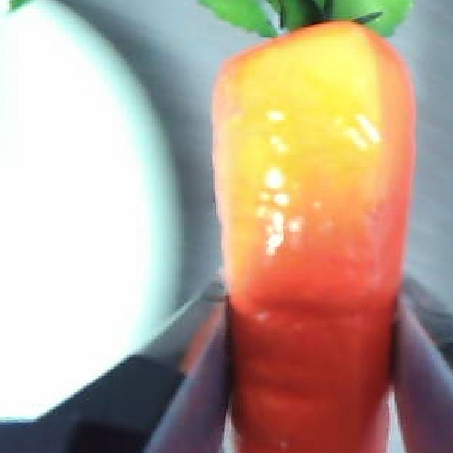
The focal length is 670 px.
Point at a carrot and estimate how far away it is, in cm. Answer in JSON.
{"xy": [313, 107], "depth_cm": 10.5}
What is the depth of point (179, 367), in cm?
9.5
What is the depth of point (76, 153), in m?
0.222
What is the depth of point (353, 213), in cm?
10.5
